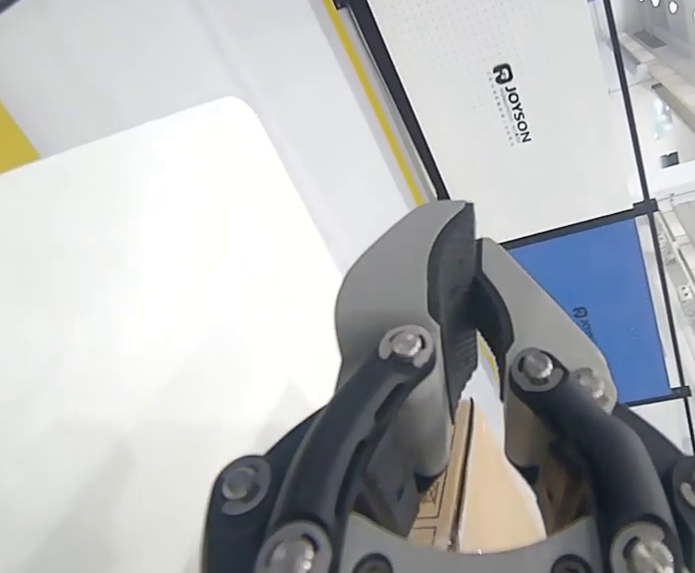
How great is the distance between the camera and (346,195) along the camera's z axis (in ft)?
6.088

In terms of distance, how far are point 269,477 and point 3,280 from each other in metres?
0.257

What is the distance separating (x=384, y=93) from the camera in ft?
7.559

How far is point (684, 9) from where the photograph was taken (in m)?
5.792

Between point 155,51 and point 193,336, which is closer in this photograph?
point 193,336

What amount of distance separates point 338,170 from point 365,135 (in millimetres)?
332

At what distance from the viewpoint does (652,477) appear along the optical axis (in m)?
0.063

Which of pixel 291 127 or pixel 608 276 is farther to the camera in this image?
pixel 608 276

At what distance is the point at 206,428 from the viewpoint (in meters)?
0.365

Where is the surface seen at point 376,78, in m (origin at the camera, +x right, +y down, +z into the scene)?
(0.123, -1.009, 2.264)

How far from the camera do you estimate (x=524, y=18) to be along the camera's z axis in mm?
1865

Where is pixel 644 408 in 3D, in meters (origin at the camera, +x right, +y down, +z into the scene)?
(1.985, 0.862, 2.931)

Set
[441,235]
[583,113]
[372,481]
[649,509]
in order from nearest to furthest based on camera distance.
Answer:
1. [649,509]
2. [372,481]
3. [441,235]
4. [583,113]

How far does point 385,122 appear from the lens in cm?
226.8

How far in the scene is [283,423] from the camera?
426 mm

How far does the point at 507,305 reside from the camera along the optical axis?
0.102 m

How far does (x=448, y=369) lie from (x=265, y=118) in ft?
5.106

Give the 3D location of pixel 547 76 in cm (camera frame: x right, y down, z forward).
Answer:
(88.8, -96.4, 196.8)

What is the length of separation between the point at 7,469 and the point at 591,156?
239.0cm

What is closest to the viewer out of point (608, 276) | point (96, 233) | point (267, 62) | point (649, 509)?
point (649, 509)

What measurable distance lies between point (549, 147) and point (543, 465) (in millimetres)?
2388

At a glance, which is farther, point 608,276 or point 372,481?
point 608,276

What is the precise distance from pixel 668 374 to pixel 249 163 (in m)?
3.192
